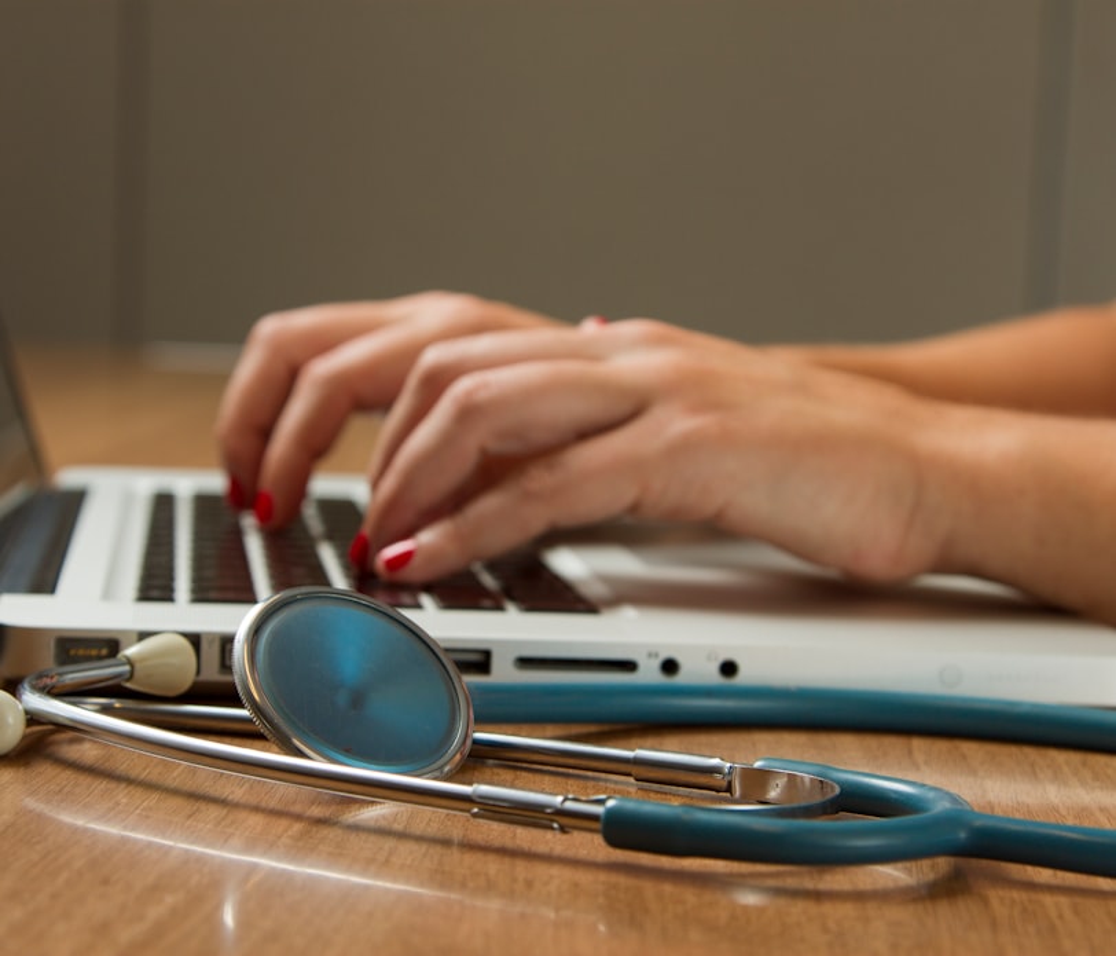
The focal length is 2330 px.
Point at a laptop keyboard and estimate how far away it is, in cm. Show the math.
Pixel: (307, 563)
Opposite edges: (146, 542), (595, 608)
Apparent size = √((595 − 146)² + (608 − 542)²) = 454 px
Physical size ≈ 10.7 cm
Depth = focal length × physical size ÷ apparent size = 2330 × 10.7 ÷ 454 = 54.9 cm
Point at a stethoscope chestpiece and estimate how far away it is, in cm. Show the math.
Pixel: (351, 684)
Opposite edges: (238, 632), (469, 739)
Apparent size = √((469 − 238)² + (739 − 632)²) = 255 px
Physical size ≈ 4.4 cm
Depth = focal length × physical size ÷ apparent size = 2330 × 4.4 ÷ 255 = 40.2 cm
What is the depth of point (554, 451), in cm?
54.8
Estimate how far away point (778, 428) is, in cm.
54.1
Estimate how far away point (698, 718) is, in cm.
44.5
